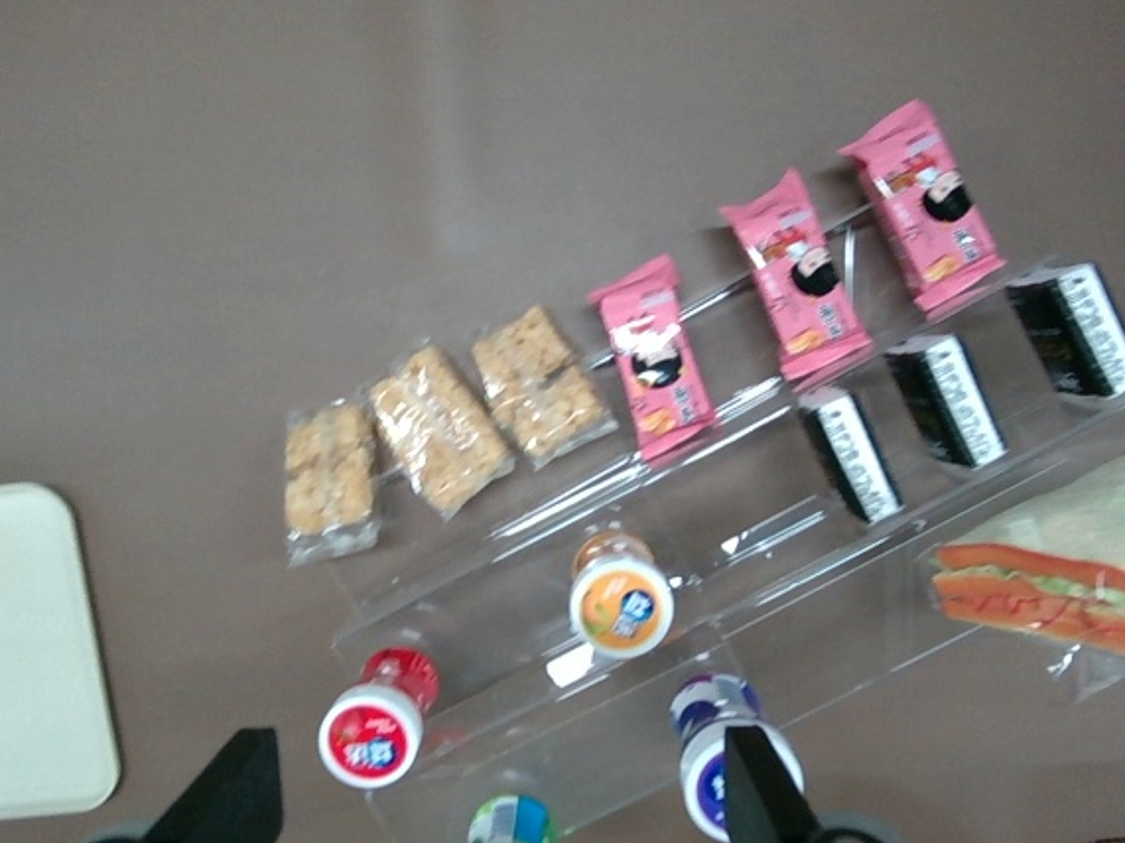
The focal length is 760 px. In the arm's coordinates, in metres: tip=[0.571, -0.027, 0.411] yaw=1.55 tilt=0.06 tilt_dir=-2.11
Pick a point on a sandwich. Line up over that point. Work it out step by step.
Sandwich: at (1074, 566)
Where the gripper would land: (574, 489)
Offset right in the picture ≈ 0.230 m
Offset up in the picture ≈ -0.012 m
Picture right, in the arm's axes = (cos(yaw), sin(yaw)) = (cos(1.55), sin(1.55)) = (0.021, 1.000)
Picture up, in the arm's axes = (-sin(yaw), cos(yaw)) = (-1.000, 0.021)
Move = offset right × picture right + offset up × picture up = 0.230 × (0.021, 1.000) + (-0.012) × (-1.000, 0.021) = (0.017, 0.230) m
Goal = tip + move = (0.571, -0.027) + (0.017, 0.230) = (0.588, 0.203) m
Distance to move = √(0.017² + 0.230²) = 0.231 m
Lined up already (within 0.02 m)? 0.231 ≥ 0.02, so no
